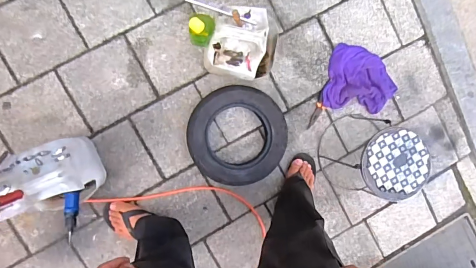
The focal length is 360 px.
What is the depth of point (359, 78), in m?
1.27
